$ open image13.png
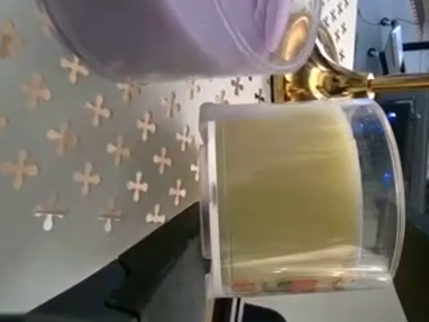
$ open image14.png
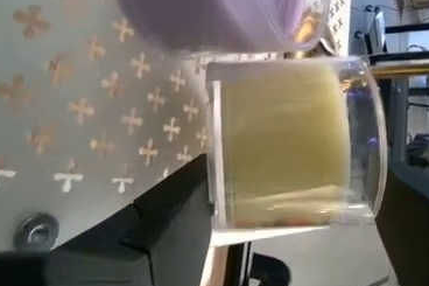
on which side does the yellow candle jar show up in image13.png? right
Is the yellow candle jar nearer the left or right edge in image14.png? right
